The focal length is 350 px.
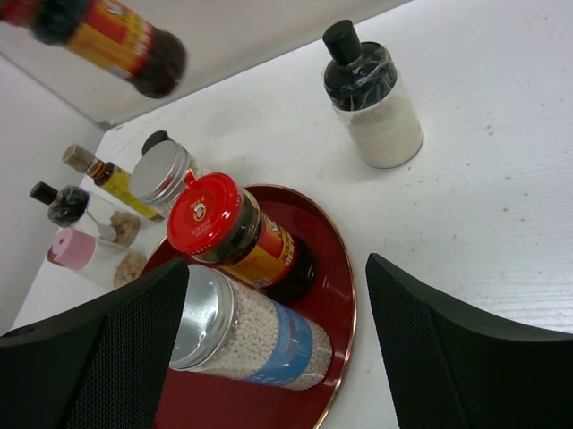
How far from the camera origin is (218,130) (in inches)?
21.98

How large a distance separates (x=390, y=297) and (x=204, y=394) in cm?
29.6

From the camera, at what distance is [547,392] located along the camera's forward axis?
5.0cm

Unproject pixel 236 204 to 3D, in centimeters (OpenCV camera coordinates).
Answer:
(-3.6, -0.9, 24.5)

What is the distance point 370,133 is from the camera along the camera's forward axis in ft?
1.034

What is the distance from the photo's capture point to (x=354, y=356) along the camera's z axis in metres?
0.289

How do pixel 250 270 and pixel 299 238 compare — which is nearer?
pixel 250 270

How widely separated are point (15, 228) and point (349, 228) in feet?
2.304

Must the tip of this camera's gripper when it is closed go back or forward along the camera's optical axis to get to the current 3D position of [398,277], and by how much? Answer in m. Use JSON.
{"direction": "back", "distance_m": 0.036}

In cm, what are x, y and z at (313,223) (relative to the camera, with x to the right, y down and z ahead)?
(2.7, 0.7, 36.6)

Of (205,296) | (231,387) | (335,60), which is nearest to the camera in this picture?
(205,296)

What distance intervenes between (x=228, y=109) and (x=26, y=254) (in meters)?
0.523

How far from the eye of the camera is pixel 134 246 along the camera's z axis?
1.741ft

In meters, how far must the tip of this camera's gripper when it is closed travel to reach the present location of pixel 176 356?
0.085

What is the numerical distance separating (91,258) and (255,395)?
27.1 cm

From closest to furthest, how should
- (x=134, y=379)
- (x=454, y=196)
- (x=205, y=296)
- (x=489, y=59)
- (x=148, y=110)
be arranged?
(x=134, y=379) → (x=205, y=296) → (x=454, y=196) → (x=489, y=59) → (x=148, y=110)

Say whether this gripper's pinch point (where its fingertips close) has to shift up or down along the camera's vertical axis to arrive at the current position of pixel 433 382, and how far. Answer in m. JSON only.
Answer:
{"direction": "down", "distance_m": 0.019}

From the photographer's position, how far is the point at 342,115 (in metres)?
0.308

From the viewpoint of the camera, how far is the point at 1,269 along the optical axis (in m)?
0.671

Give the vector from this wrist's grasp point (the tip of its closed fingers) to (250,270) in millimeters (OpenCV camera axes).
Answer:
(-25, 23, 131)

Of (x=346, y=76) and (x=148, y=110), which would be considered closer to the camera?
(x=346, y=76)

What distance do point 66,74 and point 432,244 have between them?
0.805 m

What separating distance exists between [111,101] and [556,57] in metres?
0.815

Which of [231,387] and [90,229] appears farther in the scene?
[90,229]

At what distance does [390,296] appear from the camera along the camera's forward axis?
0.114 m

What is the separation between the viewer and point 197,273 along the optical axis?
0.206 meters

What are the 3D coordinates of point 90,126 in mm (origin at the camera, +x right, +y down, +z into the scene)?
(-489, -226, 865)
